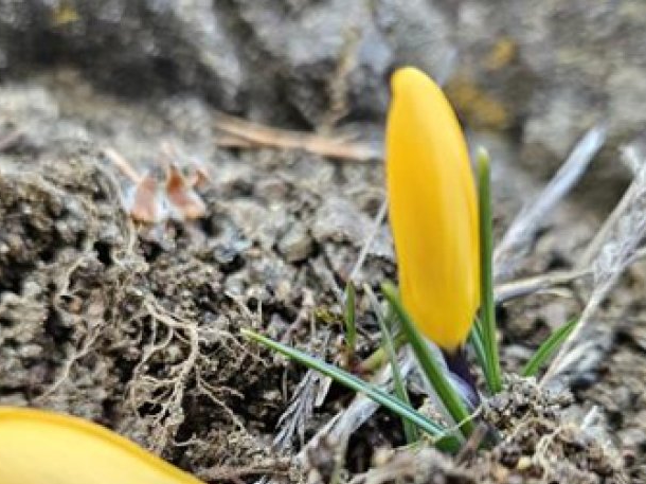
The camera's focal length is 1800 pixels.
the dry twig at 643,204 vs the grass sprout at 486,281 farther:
The dry twig.
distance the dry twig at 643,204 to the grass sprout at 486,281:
4.3 centimeters.
